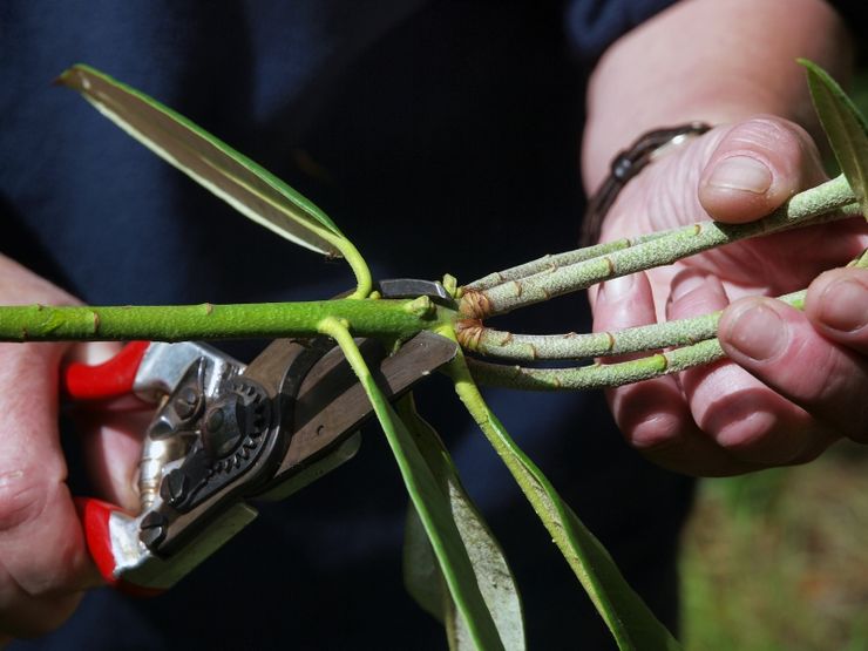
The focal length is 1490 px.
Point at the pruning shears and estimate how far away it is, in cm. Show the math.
Position in the image: (231, 438)
Opposite edges: (87, 529), (449, 300)
Apparent size = √((449 − 87)² + (529 − 300)²) = 428 px
Real size ≈ 12.5 cm
Distance from the camera = focal length × real size / apparent size = 1490 × 12.5 / 428 = 43.5 cm
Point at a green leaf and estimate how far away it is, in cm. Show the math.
Position in the image: (208, 161)
Opposite edges: (69, 69), (344, 250)
Apparent size = √((344 − 69)² + (250 − 69)²) = 329 px
Real size ≈ 9.4 cm
Distance from the camera = focal length × real size / apparent size = 1490 × 9.4 / 329 = 42.6 cm
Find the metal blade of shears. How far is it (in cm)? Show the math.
Position in the image: (341, 402)
Opposite edges: (259, 496), (431, 332)
Apparent size = √((431 − 259)² + (496 − 332)²) = 238 px
Real size ≈ 6.6 cm
Distance from the camera = focal length × real size / apparent size = 1490 × 6.6 / 238 = 41.3 cm
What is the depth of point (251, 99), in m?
0.52
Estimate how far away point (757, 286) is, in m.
0.49
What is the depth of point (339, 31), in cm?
51.6
